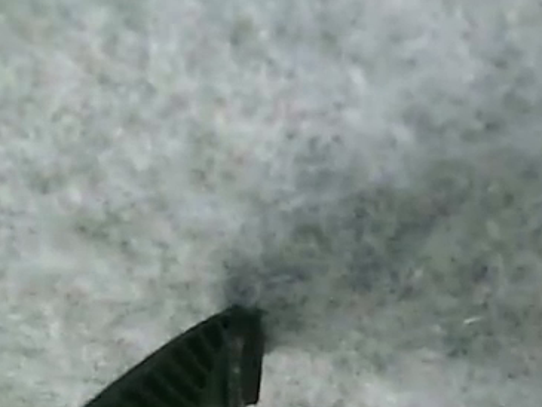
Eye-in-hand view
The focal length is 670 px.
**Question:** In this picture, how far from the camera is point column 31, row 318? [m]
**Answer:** 0.117 m

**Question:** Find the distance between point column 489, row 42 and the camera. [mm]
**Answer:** 82 mm

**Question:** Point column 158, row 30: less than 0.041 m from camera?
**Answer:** no

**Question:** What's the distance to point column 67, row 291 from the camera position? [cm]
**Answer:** 11.3 cm

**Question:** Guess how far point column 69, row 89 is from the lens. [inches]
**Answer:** 3.7 in

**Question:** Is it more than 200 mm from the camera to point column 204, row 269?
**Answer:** no

